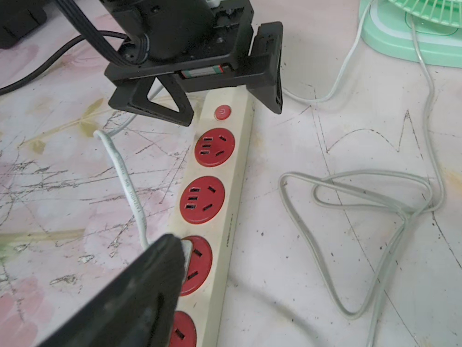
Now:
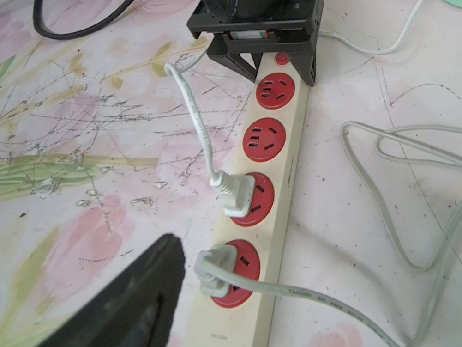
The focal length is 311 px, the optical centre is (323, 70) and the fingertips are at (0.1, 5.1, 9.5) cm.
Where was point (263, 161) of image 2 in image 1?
[201, 222]
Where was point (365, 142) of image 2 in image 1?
[302, 191]
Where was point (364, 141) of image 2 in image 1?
[302, 191]
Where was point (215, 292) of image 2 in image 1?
out of view
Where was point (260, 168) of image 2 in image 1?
[197, 230]
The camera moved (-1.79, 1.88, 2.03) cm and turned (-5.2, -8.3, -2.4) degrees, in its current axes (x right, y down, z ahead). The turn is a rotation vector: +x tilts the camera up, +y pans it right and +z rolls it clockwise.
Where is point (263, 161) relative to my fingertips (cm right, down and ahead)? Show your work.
In image 1: (201, 222)
Lens distortion: small, but non-square pixels can throw off triangulation
Depth by eye ≈ 25.0 cm
Right of the camera ≈ -4.8 cm
Down from the camera ≈ 6.8 cm
From the fingertips = (right, down, depth) - fingertips = (-4.8, 6.8, 25.0) - (0.1, 5.1, 9.5) = (-4.9, 1.7, 15.5) cm
Is that point where the fingertips would close? no
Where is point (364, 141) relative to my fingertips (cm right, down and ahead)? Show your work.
In image 1: (302, 191)
Lens distortion: small
Without the rotation = (302, 191) rotated by (5.2, 8.3, 2.4) degrees = (343, 159)
Shift in x = 343 - 364 = -21 px
Pixels from centre = 343 - 323 = 20 px
Depth = (focal length × move right - pixels from centre × move ahead) / shift = (311 × (-1.79) - 20 × 2.03) / (-21) = (-556.69 - 40.6) / (-21) = -597.29 / (-21) = 28.4 cm
Right of the camera ≈ 3.8 cm
Down from the camera ≈ 6.0 cm
From the fingertips = (right, down, depth) - fingertips = (3.8, 6.0, 28.4) - (0.1, 5.1, 9.5) = (3.7, 0.9, 18.9) cm
Is that point where the fingertips would close? no
